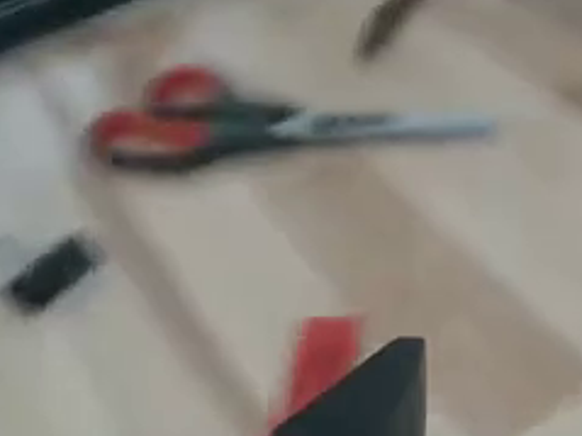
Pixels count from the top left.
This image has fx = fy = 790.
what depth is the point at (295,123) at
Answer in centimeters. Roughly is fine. 37 centimeters
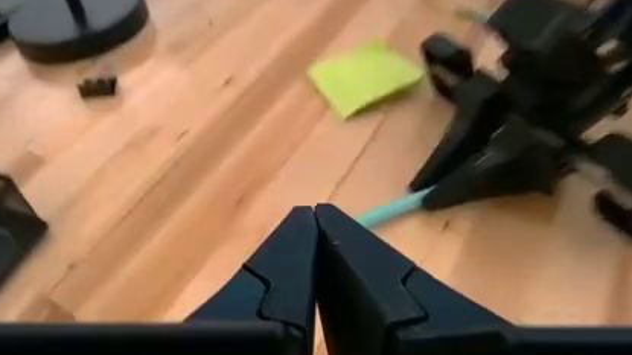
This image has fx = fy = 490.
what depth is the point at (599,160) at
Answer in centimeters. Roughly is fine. 28 centimeters
